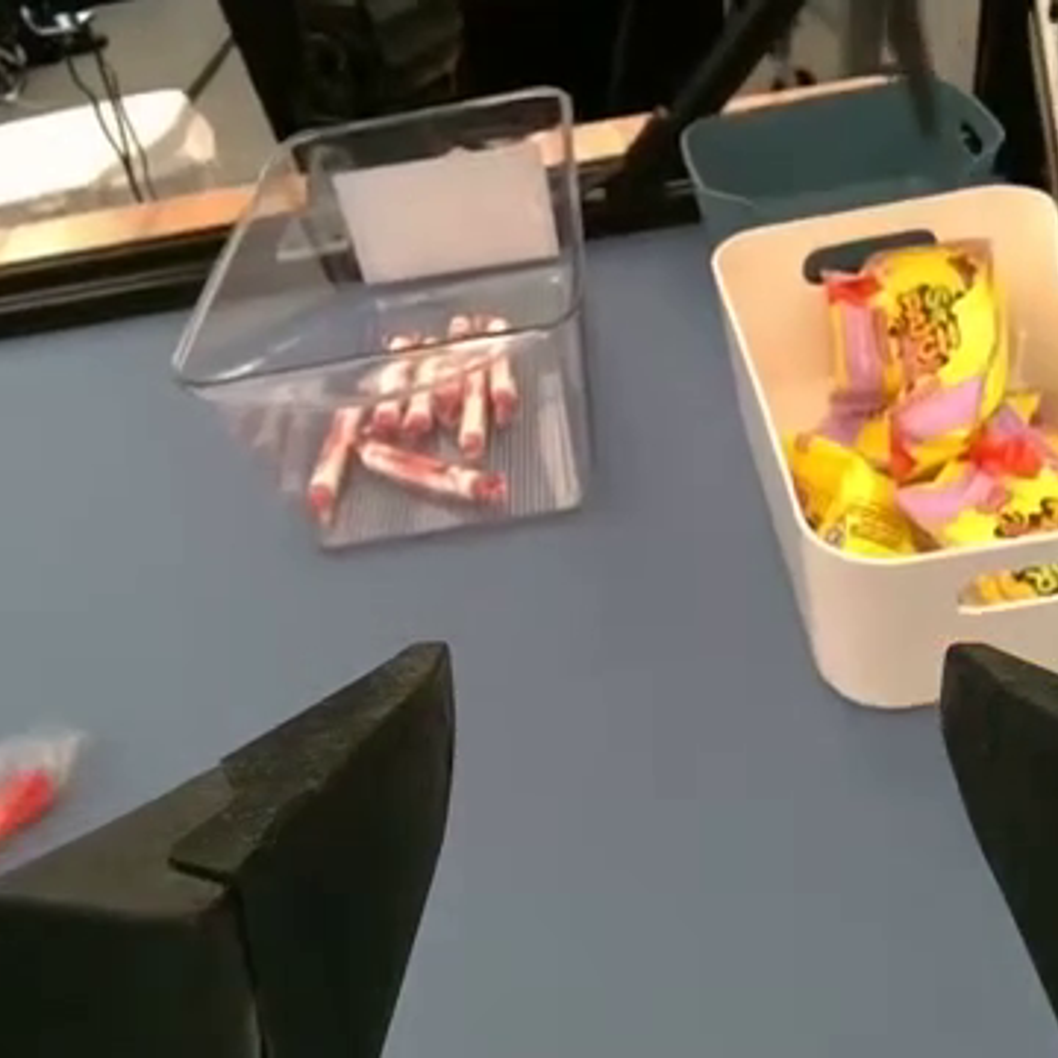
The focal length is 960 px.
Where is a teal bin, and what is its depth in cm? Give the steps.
Position in the image: (818, 157)
Opposite edges: (696, 182), (994, 117)
Span in the image = sqrt((994 - 696)**2 + (182 - 117)**2) = 305 px
Real span ~ 15.7 cm
Depth = focal length * real span / span in the image = 960 * 15.7 / 305 = 49.4 cm
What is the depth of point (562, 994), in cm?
26.9
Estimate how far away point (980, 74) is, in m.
0.526
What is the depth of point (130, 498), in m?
0.467
